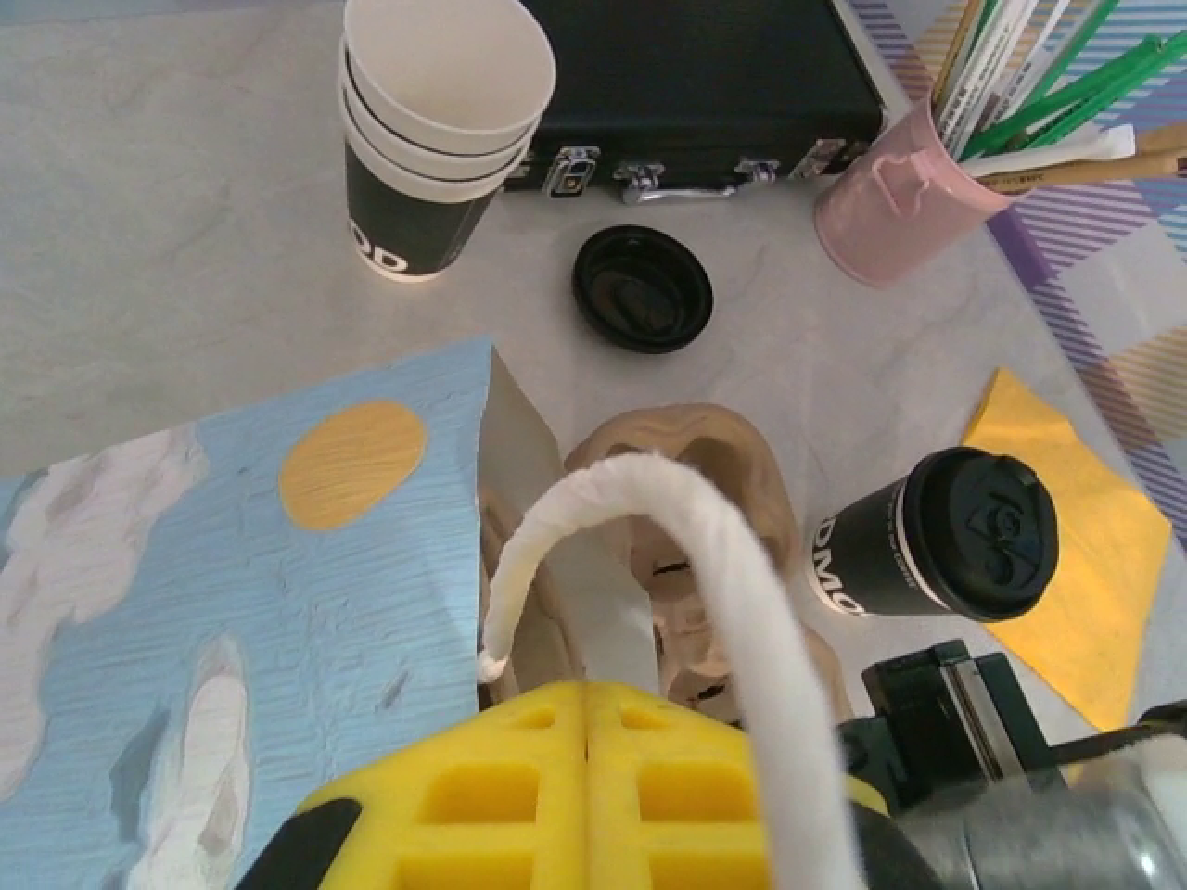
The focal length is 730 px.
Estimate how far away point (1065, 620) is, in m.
0.51
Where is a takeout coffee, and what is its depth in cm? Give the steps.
Pixel: (946, 538)
Opposite edges: (931, 615), (940, 450)
Span in pixels = √((940 - 931)² + (615 - 450)²) = 165 px
Real span ≈ 8.4 cm
Distance from the camera = focal length · real span / span in pixels = 730 · 8.4 / 165 = 37.2 cm
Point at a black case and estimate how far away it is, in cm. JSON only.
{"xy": [707, 75], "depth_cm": 46.1}
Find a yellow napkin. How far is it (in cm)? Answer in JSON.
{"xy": [1076, 559], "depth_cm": 53.5}
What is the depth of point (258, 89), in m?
0.42
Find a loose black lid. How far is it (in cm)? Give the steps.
Pixel: (642, 288)
Opposite edges: (578, 258), (707, 323)
Span in pixels = √((707 - 578)² + (323 - 258)²) = 144 px
Real span ≈ 8.9 cm
Distance from the camera = focal length · real span / span in pixels = 730 · 8.9 / 144 = 45.1 cm
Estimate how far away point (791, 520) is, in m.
0.36
